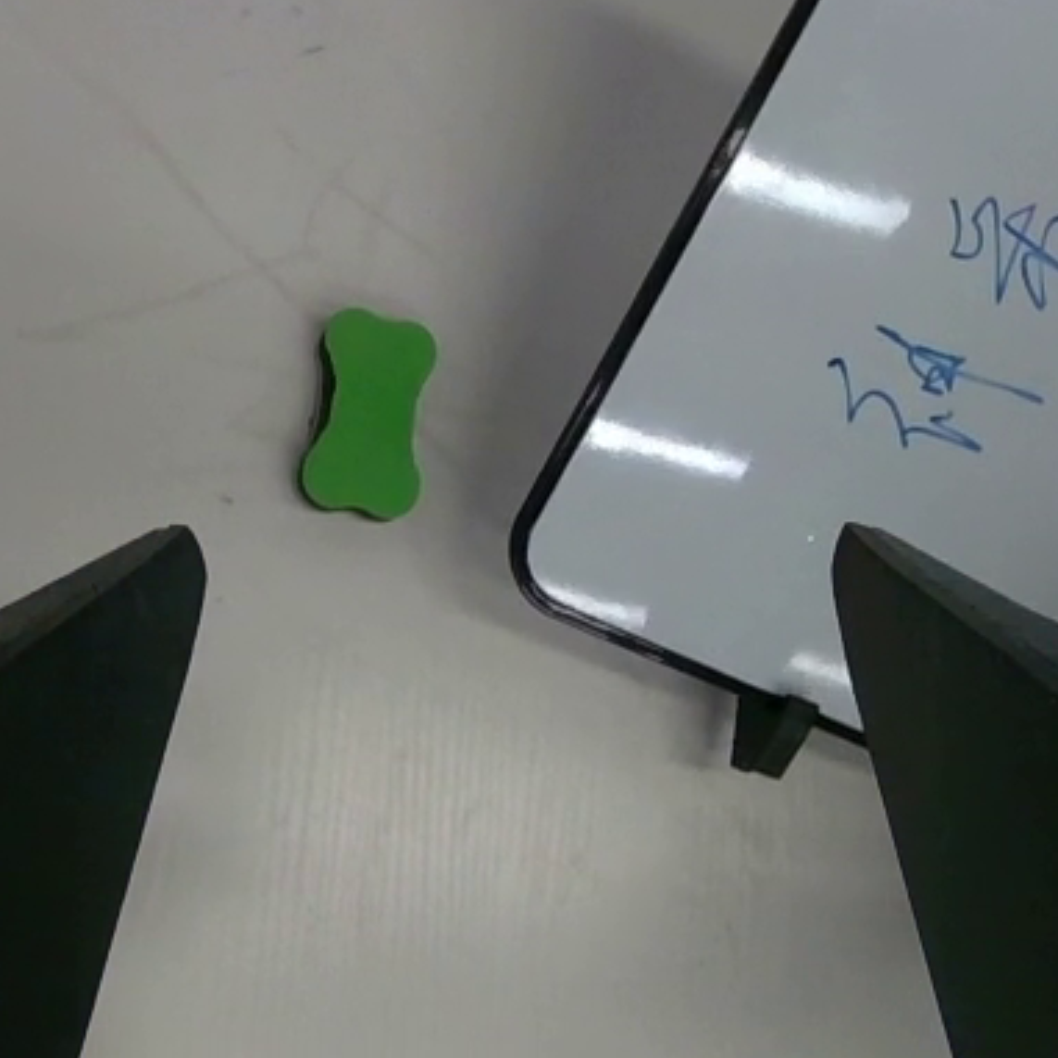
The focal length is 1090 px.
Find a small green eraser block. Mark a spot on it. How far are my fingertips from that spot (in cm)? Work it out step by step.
Where the fingertips would meet: at (512, 548), depth: about 14.9 cm
Small green eraser block: at (362, 467), depth: about 36.8 cm
Ahead = object depth - fingertip depth = 36.8 - 14.9 = 21.9 cm
Right of the fingertips: about -5.3 cm
Down from the fingertips: about -0.2 cm
Straight-line distance = sqrt(ahead^2 + right^2 + down^2) = sqrt(21.9^2 + (-5.3)^2 + (-0.2)^2) = 22.5 cm
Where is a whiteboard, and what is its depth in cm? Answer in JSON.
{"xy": [1028, 281], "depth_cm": 35.2}
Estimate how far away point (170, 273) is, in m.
0.376
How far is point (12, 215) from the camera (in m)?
0.361
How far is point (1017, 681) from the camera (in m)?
0.096
